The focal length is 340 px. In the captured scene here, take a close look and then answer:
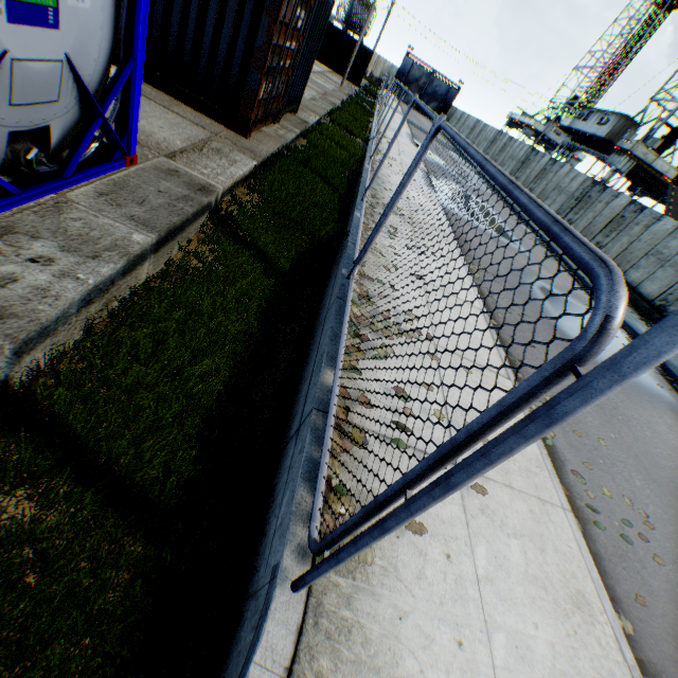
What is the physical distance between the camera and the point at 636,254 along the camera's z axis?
16.1 meters

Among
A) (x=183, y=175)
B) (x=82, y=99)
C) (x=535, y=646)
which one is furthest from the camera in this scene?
(x=183, y=175)

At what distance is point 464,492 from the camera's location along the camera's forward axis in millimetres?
3078

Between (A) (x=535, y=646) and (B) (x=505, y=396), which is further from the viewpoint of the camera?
(A) (x=535, y=646)

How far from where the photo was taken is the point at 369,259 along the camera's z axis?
5.73 m

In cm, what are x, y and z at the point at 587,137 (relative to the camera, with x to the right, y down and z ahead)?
(2154, -1750, 2939)

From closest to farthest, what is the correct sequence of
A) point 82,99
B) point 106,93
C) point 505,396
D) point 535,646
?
point 505,396 < point 535,646 < point 82,99 < point 106,93

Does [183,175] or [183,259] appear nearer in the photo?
[183,259]

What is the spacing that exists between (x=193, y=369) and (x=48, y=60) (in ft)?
9.07

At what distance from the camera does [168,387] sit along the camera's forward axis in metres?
3.22

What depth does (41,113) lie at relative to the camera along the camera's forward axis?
293 centimetres

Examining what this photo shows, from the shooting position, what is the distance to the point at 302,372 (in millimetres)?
4398

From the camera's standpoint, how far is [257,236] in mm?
5512

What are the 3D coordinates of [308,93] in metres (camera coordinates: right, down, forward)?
(-1.40, -11.34, 15.68)

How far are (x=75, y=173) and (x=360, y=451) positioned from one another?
4.08 meters

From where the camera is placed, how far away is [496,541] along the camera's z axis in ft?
9.36

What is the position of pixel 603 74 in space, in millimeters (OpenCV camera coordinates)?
(40519, -40519, 51969)

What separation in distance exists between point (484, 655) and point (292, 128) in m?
11.2

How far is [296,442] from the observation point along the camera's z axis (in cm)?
301

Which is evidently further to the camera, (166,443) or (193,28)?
(193,28)

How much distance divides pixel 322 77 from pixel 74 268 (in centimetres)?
2758

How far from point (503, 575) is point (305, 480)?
176 cm

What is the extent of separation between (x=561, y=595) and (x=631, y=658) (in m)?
0.64
